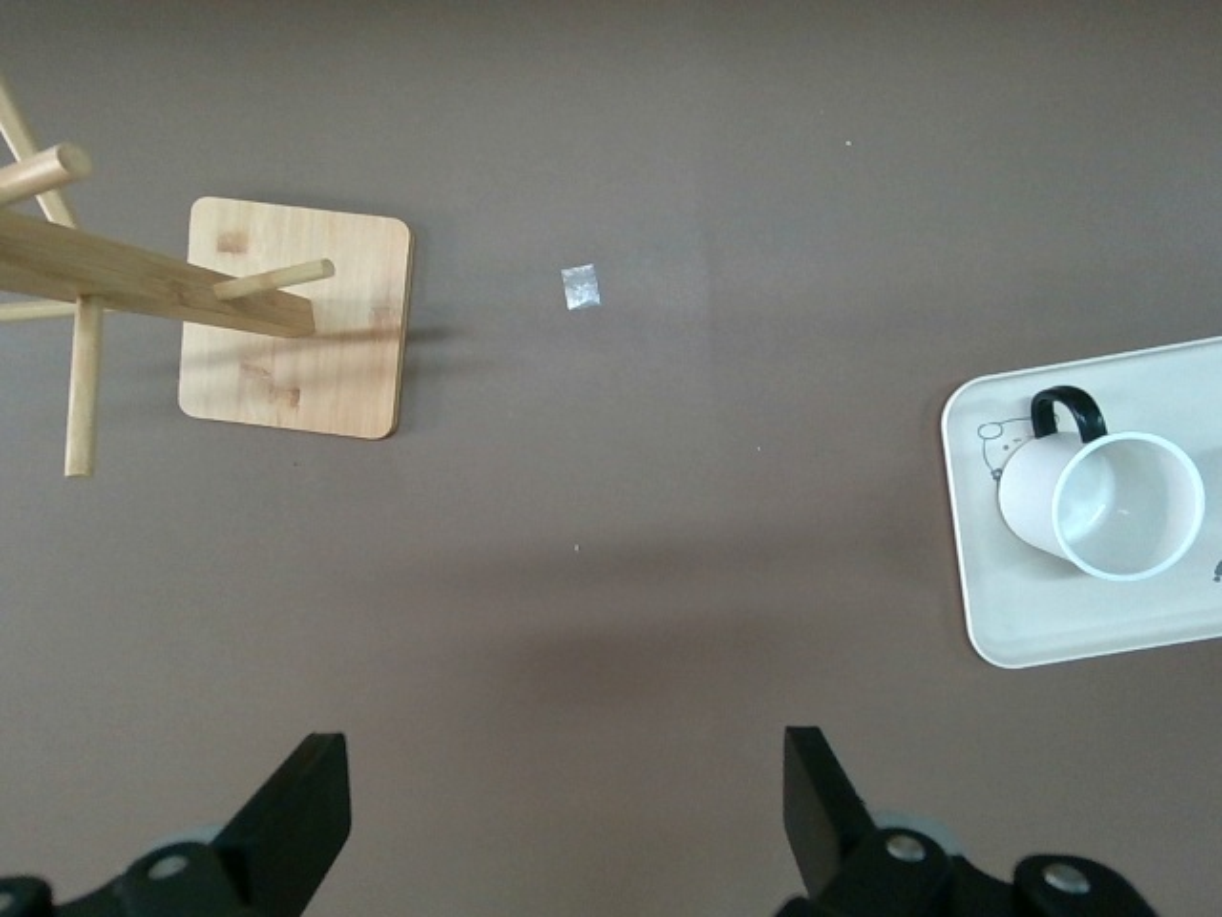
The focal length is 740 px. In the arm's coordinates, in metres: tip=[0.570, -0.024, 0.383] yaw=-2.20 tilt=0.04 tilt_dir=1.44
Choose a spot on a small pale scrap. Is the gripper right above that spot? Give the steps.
Small pale scrap: pixel (583, 287)
Spot straight below the gripper: (621, 496)
Error right in the picture ≈ -0.024 m
Error up in the picture ≈ 0.151 m
Picture right, in the arm's axes = (cos(yaw), sin(yaw)) = (cos(-2.20), sin(-2.20)) = (-0.589, -0.808)
Picture up, in the arm's axes = (-sin(yaw), cos(yaw)) = (0.808, -0.589)
Move = error right × picture right + error up × picture up = -0.024 × (-0.589, -0.808) + 0.151 × (0.808, -0.589) = (0.136, -0.070) m
New position = tip + move = (0.570, -0.024) + (0.136, -0.070) = (0.706, -0.094) m
Length of the move = √(0.136² + (-0.070)²) = 0.153 m
Lined up (within 0.02 m)? 0.153 ≥ 0.02, so no
